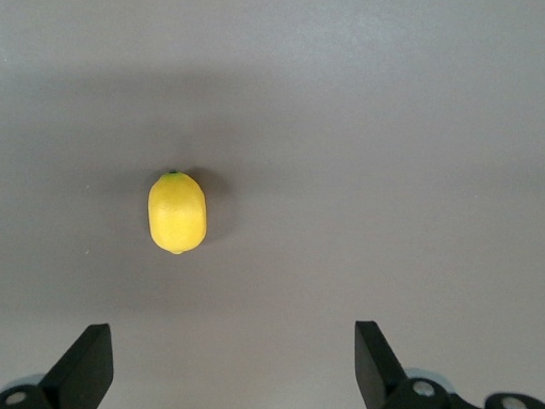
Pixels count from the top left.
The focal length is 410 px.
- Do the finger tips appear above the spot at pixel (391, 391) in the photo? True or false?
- True.
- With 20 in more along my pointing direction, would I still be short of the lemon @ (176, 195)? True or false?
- false
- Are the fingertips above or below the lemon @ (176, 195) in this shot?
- The fingertips appear below the lemon @ (176, 195) in the shot.
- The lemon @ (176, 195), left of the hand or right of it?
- To reach the lemon @ (176, 195), the hand has to go left.
